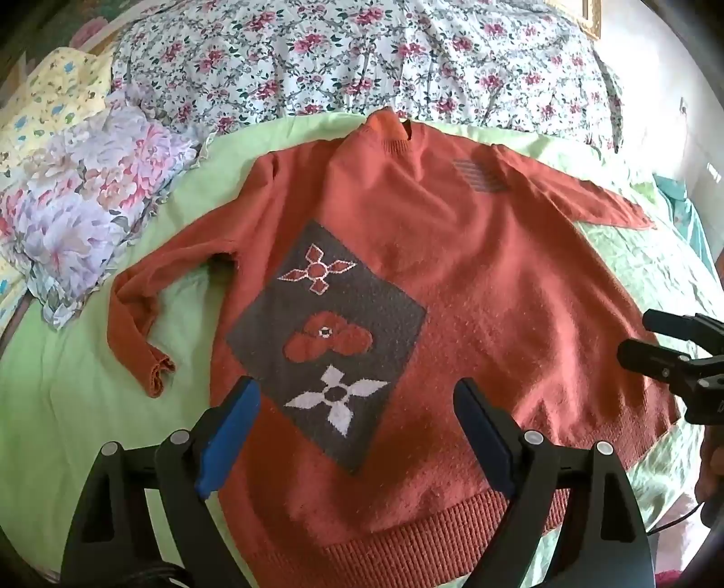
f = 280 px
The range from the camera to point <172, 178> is 36.7 cm.
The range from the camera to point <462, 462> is 16.7 cm.
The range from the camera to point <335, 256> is 29.7 cm.
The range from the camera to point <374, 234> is 31.8 cm.
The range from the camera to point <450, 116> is 47.0 cm.
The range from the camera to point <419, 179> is 39.4 cm.
